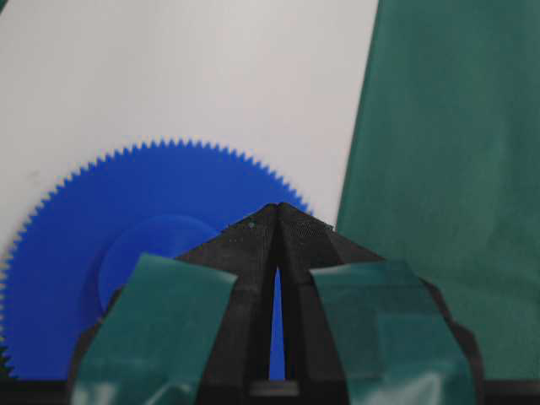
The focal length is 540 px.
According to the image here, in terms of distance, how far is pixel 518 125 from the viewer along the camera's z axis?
29.5 centimetres

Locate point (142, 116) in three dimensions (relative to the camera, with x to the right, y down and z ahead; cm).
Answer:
(-5.8, -4.1, 26.5)

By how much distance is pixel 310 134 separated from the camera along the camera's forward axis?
275mm

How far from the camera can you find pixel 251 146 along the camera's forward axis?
10.51 inches

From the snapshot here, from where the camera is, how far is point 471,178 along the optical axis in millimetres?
286

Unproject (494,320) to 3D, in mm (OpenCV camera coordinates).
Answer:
(115, 60, 262)

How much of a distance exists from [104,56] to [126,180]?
0.074 meters

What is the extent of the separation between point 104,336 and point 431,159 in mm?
248

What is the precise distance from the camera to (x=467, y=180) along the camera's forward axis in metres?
0.285

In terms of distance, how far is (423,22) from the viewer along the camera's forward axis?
1.013 ft

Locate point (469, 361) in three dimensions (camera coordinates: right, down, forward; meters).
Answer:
(0.026, 0.020, 0.066)

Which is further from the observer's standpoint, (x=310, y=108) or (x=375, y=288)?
(x=310, y=108)

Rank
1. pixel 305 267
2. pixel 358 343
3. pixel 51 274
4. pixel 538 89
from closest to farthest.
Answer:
1. pixel 358 343
2. pixel 305 267
3. pixel 51 274
4. pixel 538 89

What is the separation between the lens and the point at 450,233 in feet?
0.903

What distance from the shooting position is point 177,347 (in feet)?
0.220

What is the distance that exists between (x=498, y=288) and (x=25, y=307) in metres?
0.220

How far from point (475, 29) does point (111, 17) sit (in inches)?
7.98

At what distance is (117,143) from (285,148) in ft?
0.269

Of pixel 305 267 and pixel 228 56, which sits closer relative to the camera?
pixel 305 267

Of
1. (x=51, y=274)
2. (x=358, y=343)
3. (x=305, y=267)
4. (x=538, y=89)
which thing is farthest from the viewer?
(x=538, y=89)

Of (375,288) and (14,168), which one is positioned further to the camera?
(14,168)

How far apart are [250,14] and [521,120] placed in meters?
0.161

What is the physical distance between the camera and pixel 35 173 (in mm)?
250
